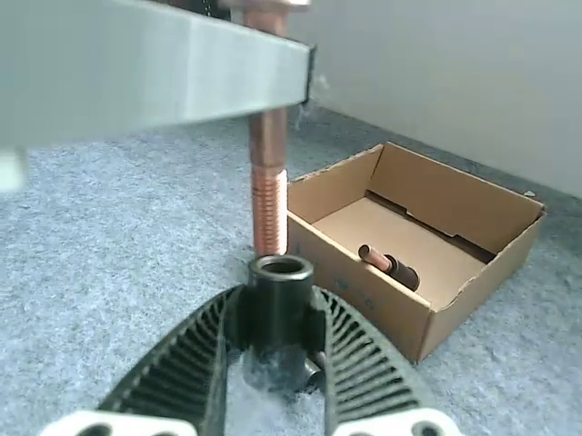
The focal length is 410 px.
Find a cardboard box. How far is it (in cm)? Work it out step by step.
Pixel: (457, 227)
Edge pixels: (332, 165), (490, 293)
Apparent span = √((490 − 332)² + (293 − 165)²) = 203 px
Real span ≈ 16.0 cm
Distance from the camera = focal length × real span / apparent span = 410 × 16.0 / 203 = 32.3 cm
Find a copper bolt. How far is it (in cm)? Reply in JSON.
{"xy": [368, 253], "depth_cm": 24.2}
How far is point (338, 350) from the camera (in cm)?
9.6
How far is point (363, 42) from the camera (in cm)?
53.1
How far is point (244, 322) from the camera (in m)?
0.112
